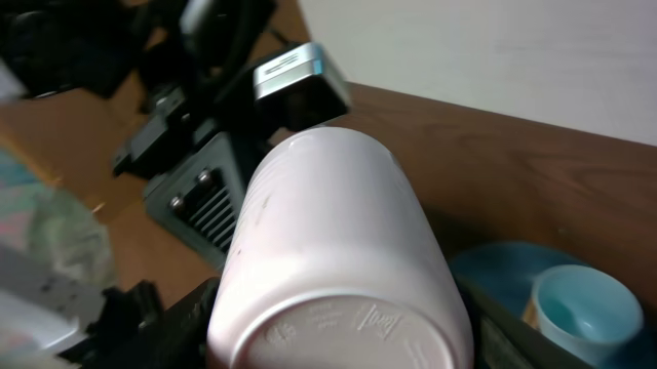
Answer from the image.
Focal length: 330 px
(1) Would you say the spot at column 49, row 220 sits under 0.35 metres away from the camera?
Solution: no
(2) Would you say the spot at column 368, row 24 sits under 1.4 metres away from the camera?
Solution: yes
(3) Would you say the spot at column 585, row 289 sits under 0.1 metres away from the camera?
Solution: no
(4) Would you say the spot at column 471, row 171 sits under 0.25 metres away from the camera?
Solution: no
